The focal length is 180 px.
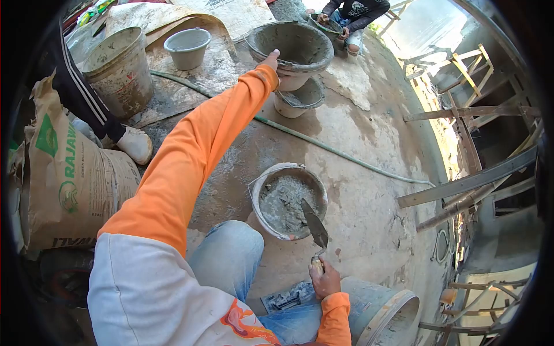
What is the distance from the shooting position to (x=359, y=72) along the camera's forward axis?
1.222m

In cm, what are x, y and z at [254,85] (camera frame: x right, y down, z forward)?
(-5.0, -18.7, 32.1)

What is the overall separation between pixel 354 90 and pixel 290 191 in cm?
96.2

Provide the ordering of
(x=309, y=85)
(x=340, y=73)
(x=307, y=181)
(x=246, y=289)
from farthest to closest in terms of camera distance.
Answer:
(x=340, y=73), (x=309, y=85), (x=307, y=181), (x=246, y=289)

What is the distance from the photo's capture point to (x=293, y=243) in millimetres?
696

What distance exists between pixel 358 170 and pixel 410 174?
1.916ft

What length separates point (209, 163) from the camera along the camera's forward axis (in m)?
0.260

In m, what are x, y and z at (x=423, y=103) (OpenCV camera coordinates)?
(2.033, -1.048, 1.709)

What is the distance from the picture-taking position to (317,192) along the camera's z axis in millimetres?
620

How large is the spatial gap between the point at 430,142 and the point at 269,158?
198.9cm

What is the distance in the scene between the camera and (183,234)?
0.586 ft

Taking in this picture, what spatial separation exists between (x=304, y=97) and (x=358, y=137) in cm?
40.1

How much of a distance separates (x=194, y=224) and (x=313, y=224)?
43.5cm

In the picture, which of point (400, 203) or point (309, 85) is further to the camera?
point (400, 203)

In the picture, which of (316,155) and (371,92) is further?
(371,92)

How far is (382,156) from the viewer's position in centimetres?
99.9

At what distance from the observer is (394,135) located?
110.6 centimetres

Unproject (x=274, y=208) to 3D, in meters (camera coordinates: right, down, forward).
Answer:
(-0.016, 0.106, 0.597)

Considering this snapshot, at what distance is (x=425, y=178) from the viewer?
114.7 cm

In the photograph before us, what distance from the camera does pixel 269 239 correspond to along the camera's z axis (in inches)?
26.43

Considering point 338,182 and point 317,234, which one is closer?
point 317,234

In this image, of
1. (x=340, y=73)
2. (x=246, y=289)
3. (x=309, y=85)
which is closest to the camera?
(x=246, y=289)

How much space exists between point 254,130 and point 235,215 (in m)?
0.373
